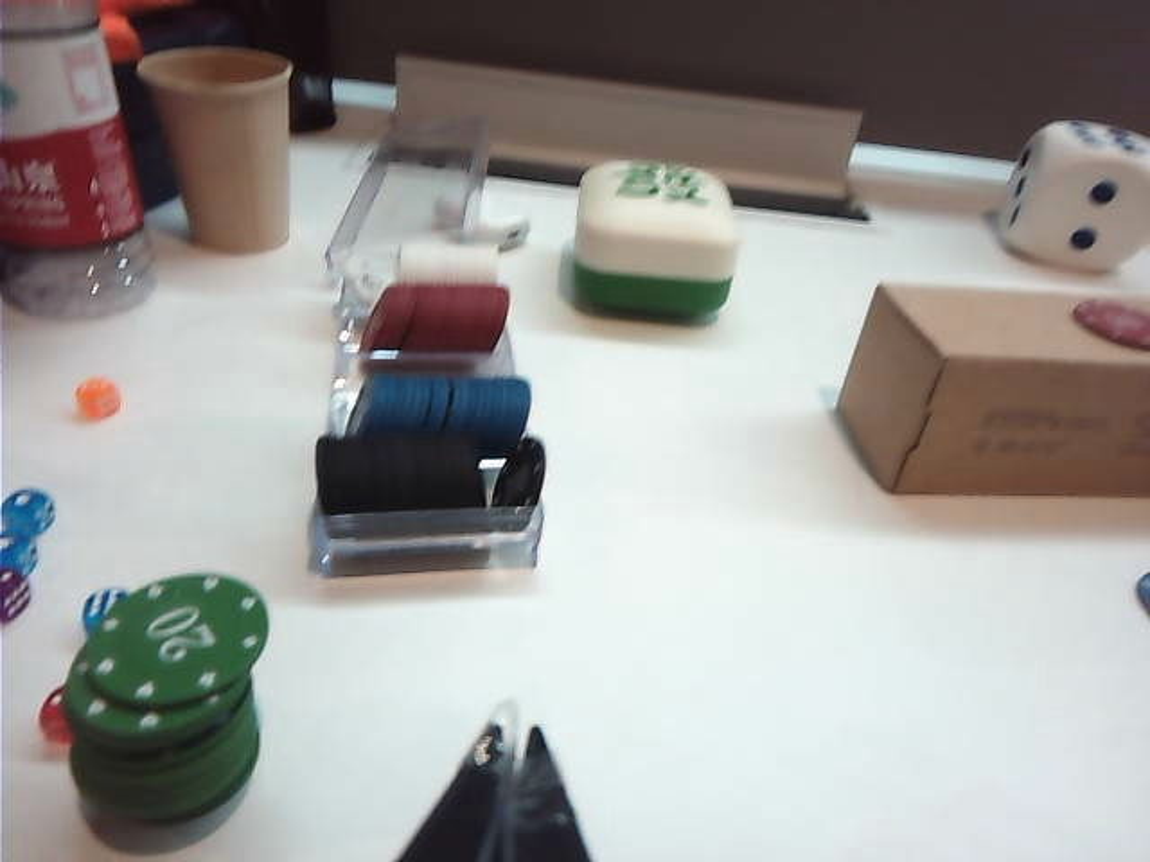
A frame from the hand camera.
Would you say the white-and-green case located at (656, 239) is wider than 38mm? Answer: Yes.
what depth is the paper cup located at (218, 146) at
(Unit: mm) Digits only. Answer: 417
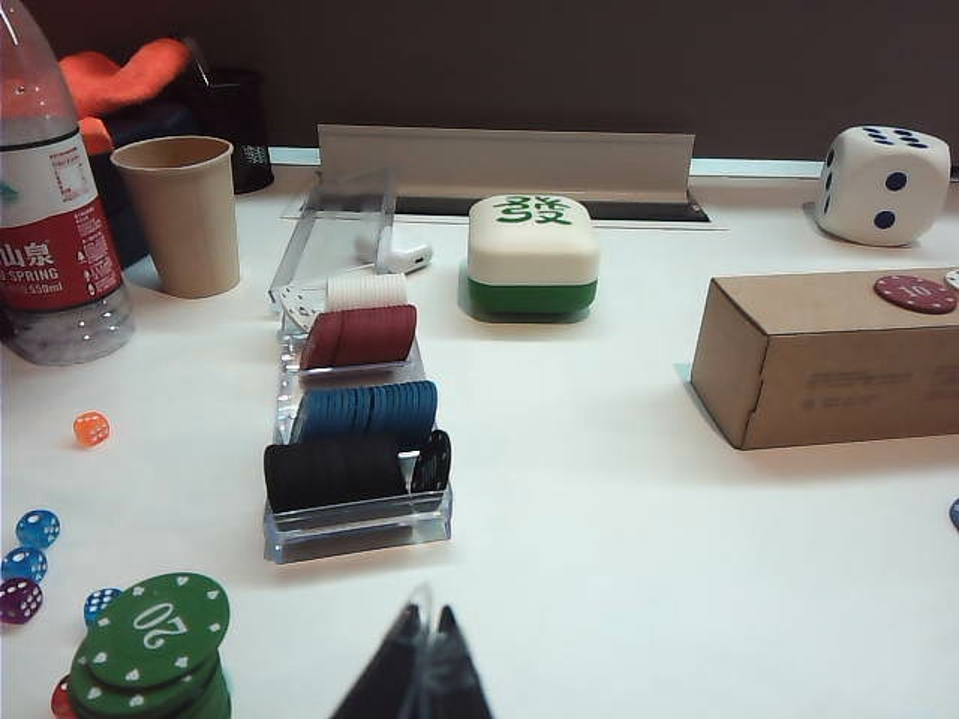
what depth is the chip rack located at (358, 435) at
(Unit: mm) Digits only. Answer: 295
